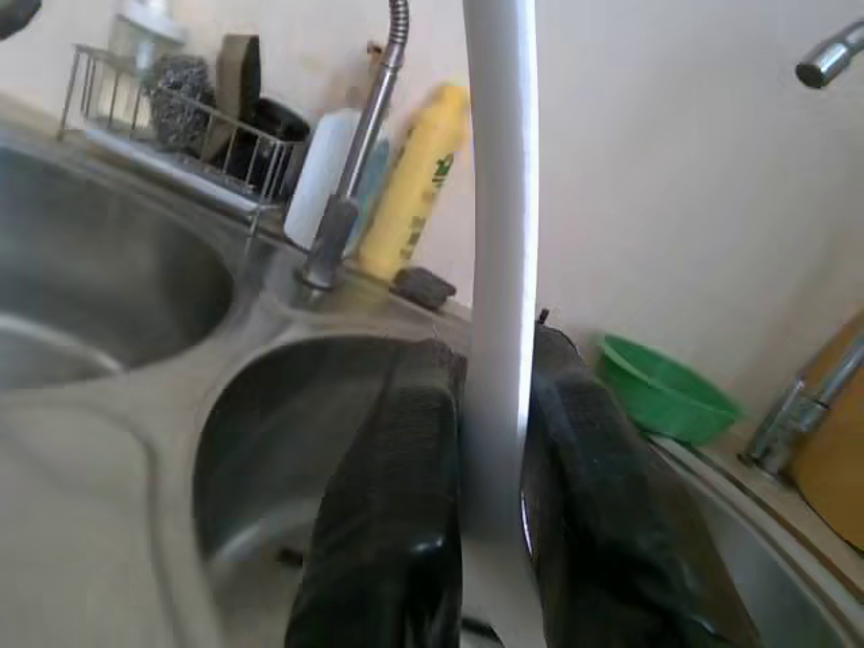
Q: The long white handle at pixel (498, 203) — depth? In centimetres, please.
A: 7.2
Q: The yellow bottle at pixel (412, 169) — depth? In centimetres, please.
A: 49.4
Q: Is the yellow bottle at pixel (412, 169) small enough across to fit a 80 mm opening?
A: yep
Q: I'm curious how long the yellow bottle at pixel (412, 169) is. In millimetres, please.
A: 189
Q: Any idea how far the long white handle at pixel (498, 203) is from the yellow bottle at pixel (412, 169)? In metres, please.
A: 0.439
